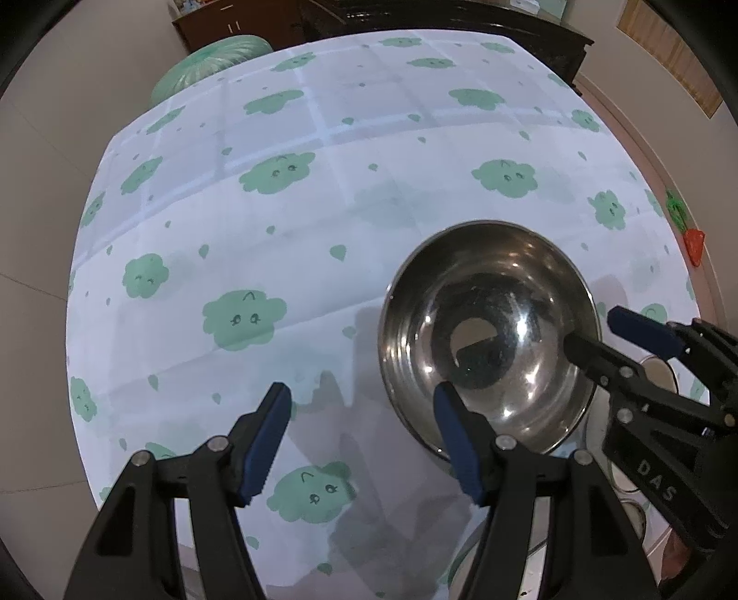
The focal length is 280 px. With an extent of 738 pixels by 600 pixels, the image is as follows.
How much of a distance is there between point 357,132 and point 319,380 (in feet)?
0.708

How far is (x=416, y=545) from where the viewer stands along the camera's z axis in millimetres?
149

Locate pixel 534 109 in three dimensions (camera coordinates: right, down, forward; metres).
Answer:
(0.211, -0.251, 0.224)

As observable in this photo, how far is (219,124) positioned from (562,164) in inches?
14.88

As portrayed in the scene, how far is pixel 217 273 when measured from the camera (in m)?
0.197

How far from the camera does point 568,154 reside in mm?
207

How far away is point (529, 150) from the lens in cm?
20.9

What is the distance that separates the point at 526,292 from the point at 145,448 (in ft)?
1.023

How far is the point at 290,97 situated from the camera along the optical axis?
0.795ft

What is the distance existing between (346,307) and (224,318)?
90 mm

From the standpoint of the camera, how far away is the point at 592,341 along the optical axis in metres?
0.105

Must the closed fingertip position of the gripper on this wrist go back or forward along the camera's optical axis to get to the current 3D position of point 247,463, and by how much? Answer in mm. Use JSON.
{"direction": "back", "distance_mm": 62}

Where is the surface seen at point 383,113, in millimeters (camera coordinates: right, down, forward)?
(22, -199, 226)

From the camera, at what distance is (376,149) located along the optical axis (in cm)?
21.5

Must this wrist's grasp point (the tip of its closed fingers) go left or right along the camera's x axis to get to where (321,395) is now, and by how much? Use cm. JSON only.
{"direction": "left", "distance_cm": 2.5}

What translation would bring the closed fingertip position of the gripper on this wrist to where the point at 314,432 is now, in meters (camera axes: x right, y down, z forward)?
(-0.030, 0.042, 0.040)

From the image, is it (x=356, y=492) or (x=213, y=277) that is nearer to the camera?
(x=356, y=492)

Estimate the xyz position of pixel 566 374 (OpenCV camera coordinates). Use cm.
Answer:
(11.6, 3.3, 12.6)

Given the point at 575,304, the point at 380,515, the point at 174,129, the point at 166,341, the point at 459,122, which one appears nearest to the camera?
the point at 575,304

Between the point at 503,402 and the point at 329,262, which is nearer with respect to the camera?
the point at 503,402

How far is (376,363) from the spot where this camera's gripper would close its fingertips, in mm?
49

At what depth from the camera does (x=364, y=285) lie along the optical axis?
189 millimetres

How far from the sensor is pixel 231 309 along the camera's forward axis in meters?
0.190

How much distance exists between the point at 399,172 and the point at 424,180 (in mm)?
21

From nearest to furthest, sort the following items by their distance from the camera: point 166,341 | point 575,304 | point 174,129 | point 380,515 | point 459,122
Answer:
1. point 575,304
2. point 380,515
3. point 166,341
4. point 459,122
5. point 174,129

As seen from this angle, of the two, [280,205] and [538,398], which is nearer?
[538,398]

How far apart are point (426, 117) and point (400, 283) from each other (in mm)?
207
